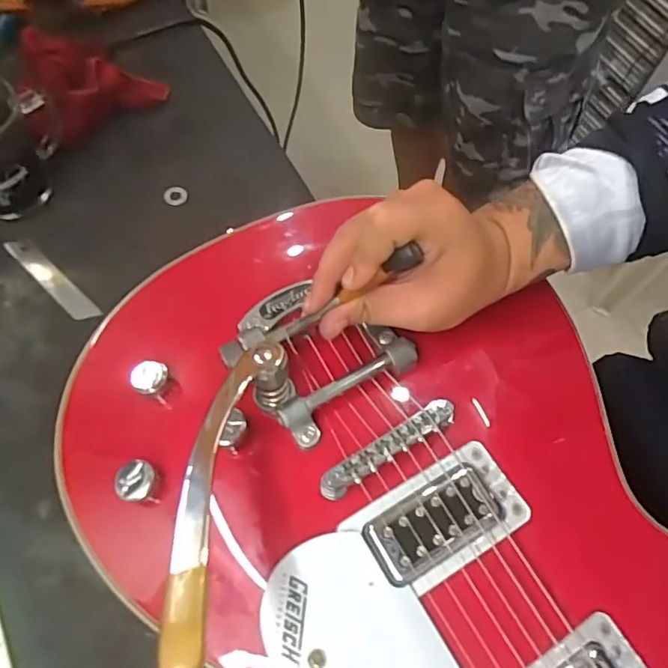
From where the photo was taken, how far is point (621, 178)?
302mm

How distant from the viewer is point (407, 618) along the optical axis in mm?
254

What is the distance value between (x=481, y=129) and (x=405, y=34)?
0.189m

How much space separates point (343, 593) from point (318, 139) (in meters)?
1.619

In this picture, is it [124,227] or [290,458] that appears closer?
[290,458]

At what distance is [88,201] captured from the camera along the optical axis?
0.456 metres

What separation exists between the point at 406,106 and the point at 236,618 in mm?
841

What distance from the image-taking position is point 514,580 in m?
0.261

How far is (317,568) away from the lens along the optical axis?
0.262 meters

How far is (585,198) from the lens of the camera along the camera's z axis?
11.99 inches

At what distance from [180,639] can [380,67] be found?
858 mm

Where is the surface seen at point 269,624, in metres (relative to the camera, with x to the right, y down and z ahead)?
(-0.031, 0.139, 0.254)

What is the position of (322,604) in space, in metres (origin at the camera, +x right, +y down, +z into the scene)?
(-0.006, 0.131, 0.256)

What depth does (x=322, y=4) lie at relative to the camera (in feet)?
4.810

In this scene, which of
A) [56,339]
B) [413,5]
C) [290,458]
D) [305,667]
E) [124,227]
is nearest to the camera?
[305,667]

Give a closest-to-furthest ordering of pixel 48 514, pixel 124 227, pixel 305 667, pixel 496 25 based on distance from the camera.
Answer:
pixel 305 667 < pixel 48 514 < pixel 124 227 < pixel 496 25

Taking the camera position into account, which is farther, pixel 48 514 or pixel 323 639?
pixel 48 514

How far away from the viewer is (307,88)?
1.611 m

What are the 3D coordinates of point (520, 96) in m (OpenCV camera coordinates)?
(0.245, -0.313, 0.696)

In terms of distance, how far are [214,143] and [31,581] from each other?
1.206ft

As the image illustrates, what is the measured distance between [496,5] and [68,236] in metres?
0.547

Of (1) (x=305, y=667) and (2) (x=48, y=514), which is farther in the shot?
(2) (x=48, y=514)

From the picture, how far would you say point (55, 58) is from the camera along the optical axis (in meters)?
0.436
